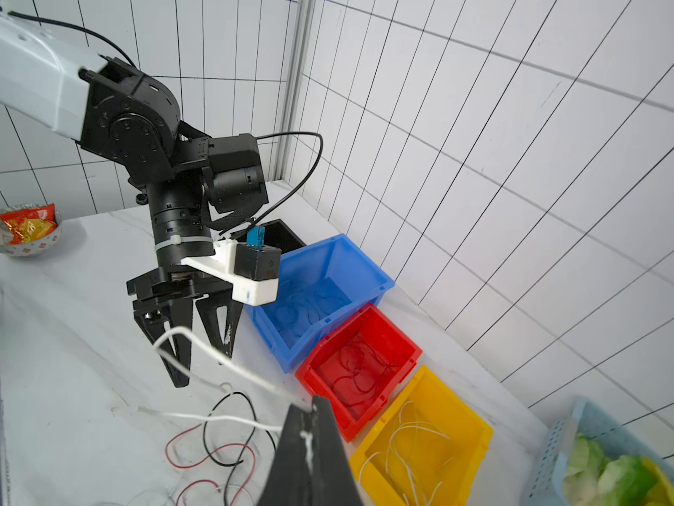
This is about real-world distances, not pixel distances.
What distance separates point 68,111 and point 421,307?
0.70 meters

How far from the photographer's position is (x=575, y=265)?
0.49 meters

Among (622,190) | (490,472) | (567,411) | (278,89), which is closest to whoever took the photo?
(622,190)

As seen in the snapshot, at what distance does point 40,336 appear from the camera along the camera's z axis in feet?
1.29

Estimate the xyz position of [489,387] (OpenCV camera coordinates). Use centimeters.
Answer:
(28.8, 24.1, 57.5)

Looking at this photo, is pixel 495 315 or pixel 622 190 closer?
pixel 622 190

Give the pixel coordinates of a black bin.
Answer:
[279,231]

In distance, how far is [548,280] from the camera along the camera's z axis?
0.52 m

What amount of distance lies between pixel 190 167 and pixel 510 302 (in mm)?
587

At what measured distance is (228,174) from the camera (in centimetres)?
26.0

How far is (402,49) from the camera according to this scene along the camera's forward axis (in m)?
0.59

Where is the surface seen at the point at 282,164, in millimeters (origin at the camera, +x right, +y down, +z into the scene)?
(-192, -284, 956)

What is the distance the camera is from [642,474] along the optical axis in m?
0.43

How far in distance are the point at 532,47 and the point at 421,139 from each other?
0.21m

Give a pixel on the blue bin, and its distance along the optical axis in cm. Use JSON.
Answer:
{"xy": [309, 303], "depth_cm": 59.2}

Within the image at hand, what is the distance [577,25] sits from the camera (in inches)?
16.43

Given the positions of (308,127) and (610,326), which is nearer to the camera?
(610,326)

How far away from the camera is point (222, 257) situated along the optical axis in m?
0.26

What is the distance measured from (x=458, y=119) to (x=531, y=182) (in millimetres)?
164
